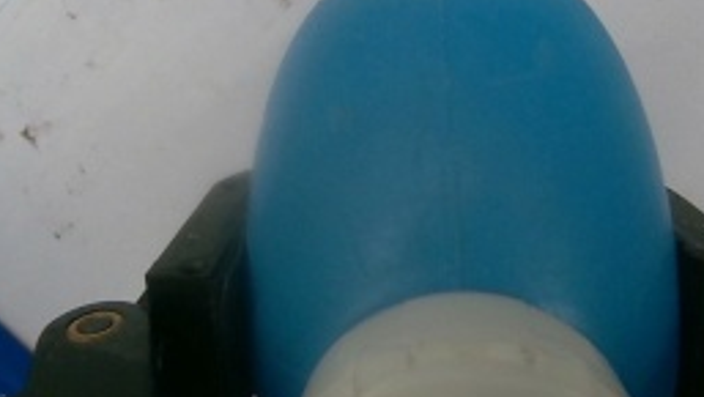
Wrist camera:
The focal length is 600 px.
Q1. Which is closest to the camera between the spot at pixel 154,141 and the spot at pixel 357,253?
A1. the spot at pixel 357,253

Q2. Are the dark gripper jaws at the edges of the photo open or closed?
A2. Open

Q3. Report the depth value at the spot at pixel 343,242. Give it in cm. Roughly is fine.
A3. 8 centimetres

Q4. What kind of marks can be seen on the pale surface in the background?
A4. Small dark specks

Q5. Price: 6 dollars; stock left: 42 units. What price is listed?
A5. The listed price is 6 dollars.

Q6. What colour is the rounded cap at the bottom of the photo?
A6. White

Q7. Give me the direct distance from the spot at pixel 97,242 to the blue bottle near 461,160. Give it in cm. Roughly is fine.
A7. 22 centimetres

